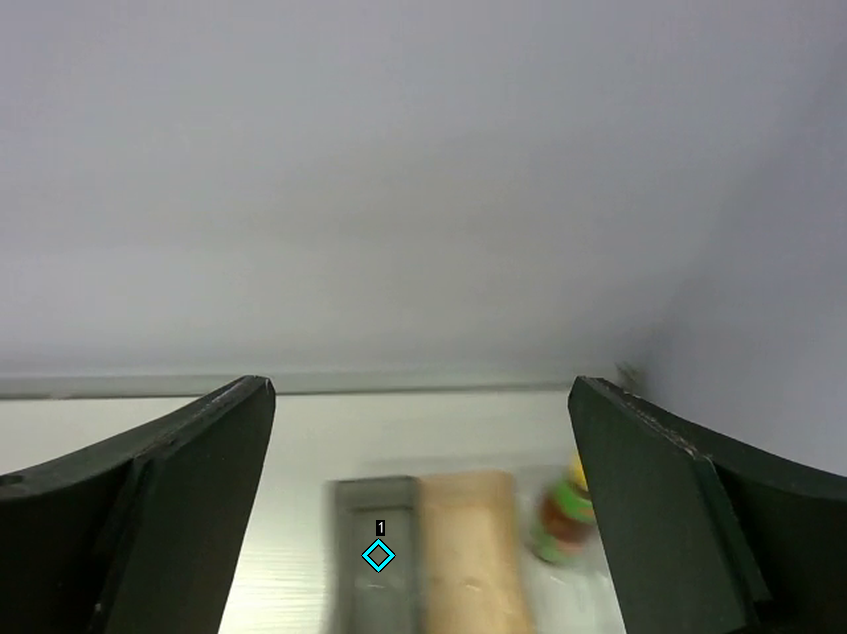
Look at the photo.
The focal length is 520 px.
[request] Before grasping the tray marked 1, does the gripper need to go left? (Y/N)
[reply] Y.
